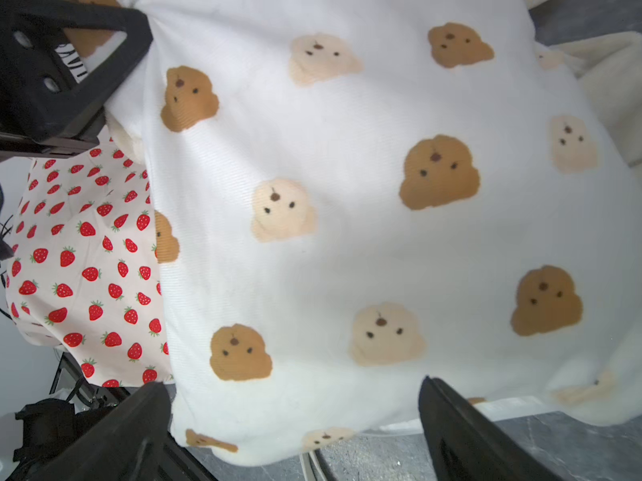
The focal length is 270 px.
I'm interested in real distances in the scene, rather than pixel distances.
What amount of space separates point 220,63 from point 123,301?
0.30 metres

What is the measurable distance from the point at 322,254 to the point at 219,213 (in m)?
0.06

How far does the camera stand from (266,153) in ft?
0.46

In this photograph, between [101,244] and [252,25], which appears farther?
[101,244]

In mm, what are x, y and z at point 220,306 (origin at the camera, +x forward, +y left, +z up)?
(142, 55, -33)

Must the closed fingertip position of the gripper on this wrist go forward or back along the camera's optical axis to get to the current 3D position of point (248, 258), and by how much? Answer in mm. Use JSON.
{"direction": "forward", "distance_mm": 45}

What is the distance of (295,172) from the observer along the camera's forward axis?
140mm

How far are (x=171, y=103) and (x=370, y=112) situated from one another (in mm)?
106

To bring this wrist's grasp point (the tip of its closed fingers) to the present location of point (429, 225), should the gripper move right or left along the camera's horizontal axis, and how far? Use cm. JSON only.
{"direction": "right", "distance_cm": 6.6}

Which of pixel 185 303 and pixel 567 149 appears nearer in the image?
pixel 185 303

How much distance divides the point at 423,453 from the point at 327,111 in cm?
28.2

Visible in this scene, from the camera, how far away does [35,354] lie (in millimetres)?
560

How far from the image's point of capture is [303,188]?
0.14m

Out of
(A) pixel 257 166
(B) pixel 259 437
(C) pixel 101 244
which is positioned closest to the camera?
(A) pixel 257 166

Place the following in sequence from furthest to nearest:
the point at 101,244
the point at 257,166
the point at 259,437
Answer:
the point at 101,244 → the point at 259,437 → the point at 257,166

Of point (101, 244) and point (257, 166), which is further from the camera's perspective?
point (101, 244)

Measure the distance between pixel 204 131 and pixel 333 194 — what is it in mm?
75

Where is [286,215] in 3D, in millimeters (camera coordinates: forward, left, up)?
(139, 19, 12)

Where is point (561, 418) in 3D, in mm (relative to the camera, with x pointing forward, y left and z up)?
(223, -179, -125)

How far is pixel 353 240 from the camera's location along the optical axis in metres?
0.14

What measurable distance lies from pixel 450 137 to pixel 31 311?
1.413 feet

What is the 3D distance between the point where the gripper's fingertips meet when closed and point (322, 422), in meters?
0.08

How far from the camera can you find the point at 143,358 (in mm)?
310

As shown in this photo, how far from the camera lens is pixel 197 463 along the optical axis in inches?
14.22

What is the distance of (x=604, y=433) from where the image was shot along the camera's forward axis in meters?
0.21

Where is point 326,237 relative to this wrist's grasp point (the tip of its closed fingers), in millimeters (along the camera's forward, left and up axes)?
(47, -11, 52)

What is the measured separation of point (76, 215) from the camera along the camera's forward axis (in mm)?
291
